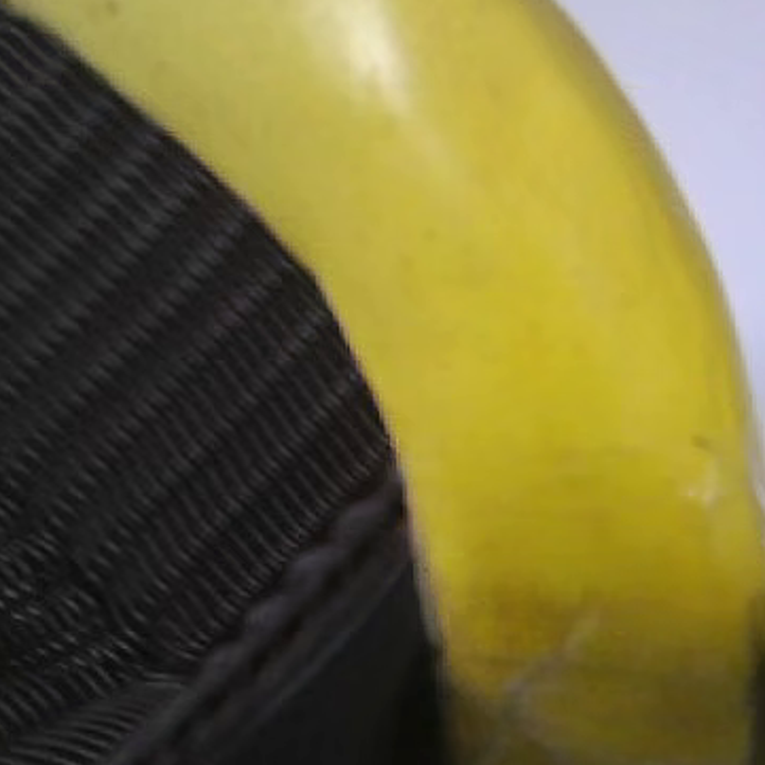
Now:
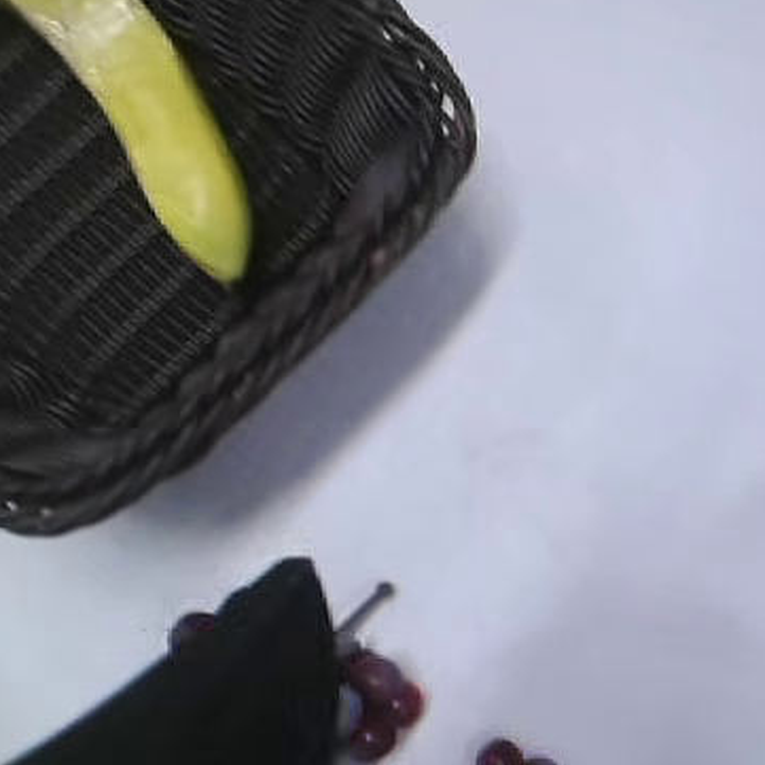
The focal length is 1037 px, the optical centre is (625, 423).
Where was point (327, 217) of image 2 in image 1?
hidden
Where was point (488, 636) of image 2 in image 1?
out of view
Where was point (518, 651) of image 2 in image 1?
out of view
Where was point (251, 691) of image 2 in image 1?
on the gripper
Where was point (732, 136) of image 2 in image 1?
out of view
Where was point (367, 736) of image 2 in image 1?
out of view
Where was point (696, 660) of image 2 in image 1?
out of view
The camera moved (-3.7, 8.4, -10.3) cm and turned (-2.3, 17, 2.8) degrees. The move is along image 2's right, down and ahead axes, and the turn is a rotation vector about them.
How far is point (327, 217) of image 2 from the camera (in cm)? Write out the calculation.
In image 1: hidden, so can't triangulate
Depth by eye ~ 39.4 cm
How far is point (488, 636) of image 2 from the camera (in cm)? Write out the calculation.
In image 1: out of view, so can't triangulate
Depth by eye ~ 39.5 cm
